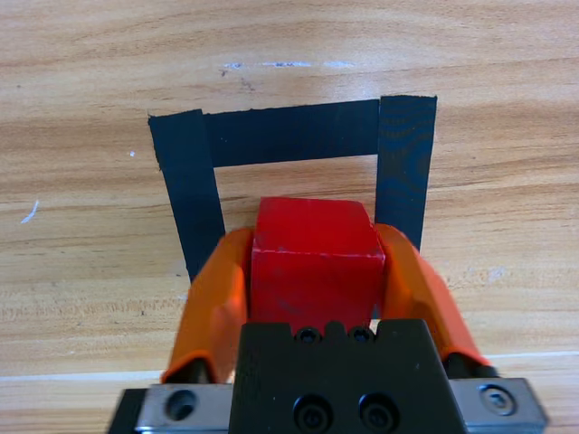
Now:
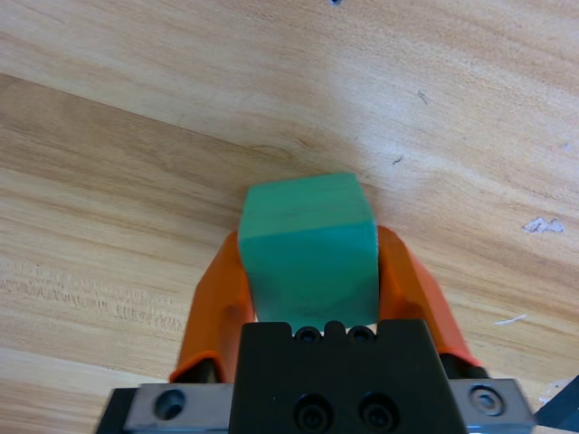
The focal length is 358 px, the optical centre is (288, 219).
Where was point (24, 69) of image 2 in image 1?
out of view
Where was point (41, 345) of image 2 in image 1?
out of view
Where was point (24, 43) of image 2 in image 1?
out of view
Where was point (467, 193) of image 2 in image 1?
out of view
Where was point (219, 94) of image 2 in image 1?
out of view
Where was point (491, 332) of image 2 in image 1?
[31, 234]
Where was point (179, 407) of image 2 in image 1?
on the gripper
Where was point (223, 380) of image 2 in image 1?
on the gripper
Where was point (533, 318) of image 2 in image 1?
[51, 202]
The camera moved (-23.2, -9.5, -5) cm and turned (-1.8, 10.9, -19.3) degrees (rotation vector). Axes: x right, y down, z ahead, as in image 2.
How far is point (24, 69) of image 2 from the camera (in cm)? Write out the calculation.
In image 1: out of view, so can't triangulate
Depth by eye ≈ 11.7 cm
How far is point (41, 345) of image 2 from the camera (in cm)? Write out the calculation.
In image 1: out of view, so can't triangulate
Depth by eye ≈ 17.9 cm
